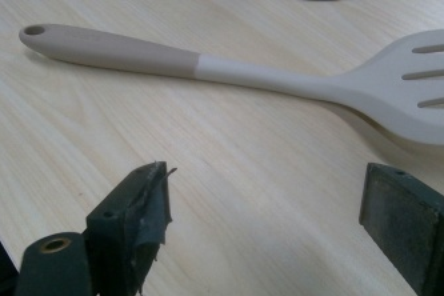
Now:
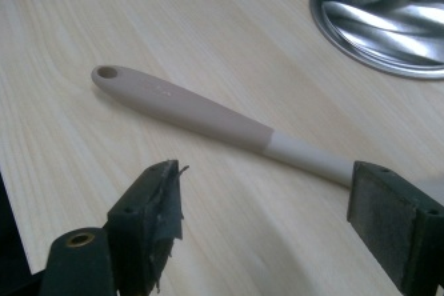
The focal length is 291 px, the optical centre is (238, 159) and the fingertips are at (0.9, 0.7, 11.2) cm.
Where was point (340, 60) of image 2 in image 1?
out of view
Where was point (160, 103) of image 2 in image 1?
[90, 48]
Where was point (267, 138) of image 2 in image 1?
[195, 61]
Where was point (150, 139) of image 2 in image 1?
[88, 86]
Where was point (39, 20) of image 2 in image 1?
out of view
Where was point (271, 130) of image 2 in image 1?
[197, 54]
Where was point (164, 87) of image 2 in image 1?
[90, 34]
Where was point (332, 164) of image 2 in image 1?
[260, 74]
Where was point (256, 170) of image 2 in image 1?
[191, 93]
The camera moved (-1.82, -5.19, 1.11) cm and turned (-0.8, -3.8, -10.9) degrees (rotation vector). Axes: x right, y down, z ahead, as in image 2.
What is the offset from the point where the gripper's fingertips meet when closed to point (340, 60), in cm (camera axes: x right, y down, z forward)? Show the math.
In image 1: out of view, so can't triangulate
Depth ≈ 20.7 cm
Right of the camera = (x − centre x) × depth ÷ focal length = (340 − 238) × 20.7 ÷ 291 = 7.3 cm
Down from the camera = (y − centre y) × depth ÷ focal length = (60 − 159) × 20.7 ÷ 291 = -7.0 cm
Offset = (right, down, depth) − fingertips = (7.3, -7.0, 20.7) − (0.9, 0.7, 11.2) = (6.4, -7.7, 9.5) cm
Between the fingers? no
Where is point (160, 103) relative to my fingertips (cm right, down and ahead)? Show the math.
In image 1: (90, 48)
Lens distortion: small
Without the rotation = (90, 48) rotated by (0.8, 3.8, 10.9) degrees = (136, 23)
Disparity in y = 23 − 103 = -80 px
Pixels from centre = 23 − 159 = -136 px
Depth = (focal length × move down − pixels from centre × move ahead) ÷ disparity = (291 × (-5.19) − (-136) × 1.11) ÷ (-80) = (-1510.29 − (-150.96)) ÷ (-80) = -1359.33 ÷ (-80) = 17.0 cm
Right of the camera = (x − centre x) × depth ÷ focal length = (160 − 238) × 17.0 ÷ 291 = -4.6 cm
Down from the camera = (y − centre y) × depth ÷ focal length = (103 − 159) × 17.0 ÷ 291 = -3.3 cm
Offset = (right, down, depth) − fingertips = (-4.6, -3.3, 17.0) − (0.9, 0.7, 11.2) = (-5.5, -4.0, 5.8) cm
Between the fingers? no
